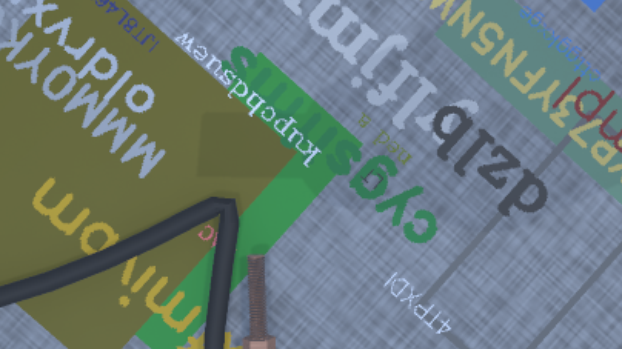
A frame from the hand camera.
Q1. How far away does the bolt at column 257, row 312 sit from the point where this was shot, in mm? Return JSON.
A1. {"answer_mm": 215}

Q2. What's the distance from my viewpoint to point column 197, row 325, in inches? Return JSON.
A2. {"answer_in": 8.7}

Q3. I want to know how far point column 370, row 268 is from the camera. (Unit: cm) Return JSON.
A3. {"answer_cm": 22.4}

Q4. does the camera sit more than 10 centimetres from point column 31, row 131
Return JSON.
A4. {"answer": true}

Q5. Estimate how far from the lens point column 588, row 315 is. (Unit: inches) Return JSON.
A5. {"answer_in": 9.0}

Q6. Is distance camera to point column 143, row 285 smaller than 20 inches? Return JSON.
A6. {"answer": true}

